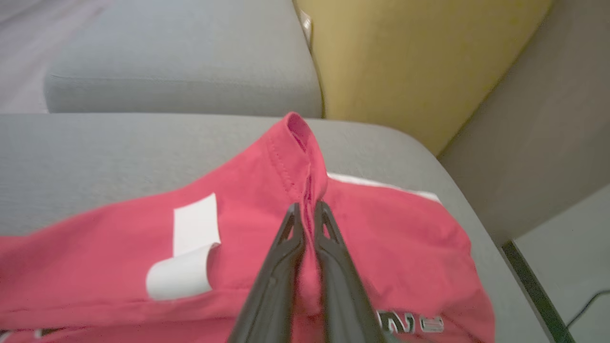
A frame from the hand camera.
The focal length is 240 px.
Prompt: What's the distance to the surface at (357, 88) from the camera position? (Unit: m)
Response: 0.450

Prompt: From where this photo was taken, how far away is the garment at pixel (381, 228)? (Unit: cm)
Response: 21.3

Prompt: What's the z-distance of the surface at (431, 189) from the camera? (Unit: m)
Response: 0.322

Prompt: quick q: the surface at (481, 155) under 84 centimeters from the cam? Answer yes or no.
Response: Yes

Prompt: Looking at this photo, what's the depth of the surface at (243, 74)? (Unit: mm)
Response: 472

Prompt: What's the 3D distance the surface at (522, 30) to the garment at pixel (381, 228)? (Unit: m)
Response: 0.416

